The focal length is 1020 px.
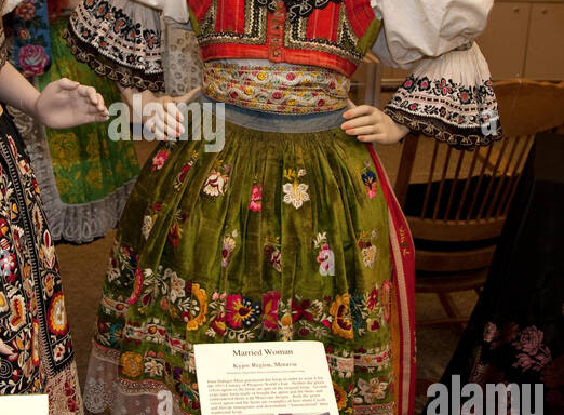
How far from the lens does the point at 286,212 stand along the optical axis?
1657mm

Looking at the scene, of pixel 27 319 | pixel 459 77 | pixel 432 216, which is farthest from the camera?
pixel 432 216

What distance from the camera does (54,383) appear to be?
5.16 ft

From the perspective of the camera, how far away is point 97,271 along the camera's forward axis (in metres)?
3.72

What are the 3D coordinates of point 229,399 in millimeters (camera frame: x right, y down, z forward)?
(-56, 200, 1075)

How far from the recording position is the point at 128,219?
185 cm

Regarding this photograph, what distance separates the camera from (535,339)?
2113 mm

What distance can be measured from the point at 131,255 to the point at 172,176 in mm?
179

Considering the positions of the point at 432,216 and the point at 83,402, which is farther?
the point at 432,216

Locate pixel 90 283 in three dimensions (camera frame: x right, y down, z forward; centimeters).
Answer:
(-68, 27, 360)

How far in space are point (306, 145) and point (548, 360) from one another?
2.51 feet

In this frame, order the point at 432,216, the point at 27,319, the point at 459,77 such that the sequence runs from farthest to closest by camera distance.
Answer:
the point at 432,216 → the point at 459,77 → the point at 27,319

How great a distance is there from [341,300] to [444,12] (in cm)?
49

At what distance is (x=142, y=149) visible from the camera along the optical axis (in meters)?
5.06

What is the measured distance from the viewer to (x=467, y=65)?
1.73 meters

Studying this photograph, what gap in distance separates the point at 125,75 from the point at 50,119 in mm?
286

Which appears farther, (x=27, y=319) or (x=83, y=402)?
(x=83, y=402)

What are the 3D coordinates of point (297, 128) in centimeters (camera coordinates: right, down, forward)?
(2, -13, 169)

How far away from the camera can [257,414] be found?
1074 mm

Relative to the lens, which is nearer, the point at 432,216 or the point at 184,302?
the point at 184,302

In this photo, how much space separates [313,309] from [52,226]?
1.26 metres

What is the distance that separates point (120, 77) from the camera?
1.77 meters

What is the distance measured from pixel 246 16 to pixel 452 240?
1.54m
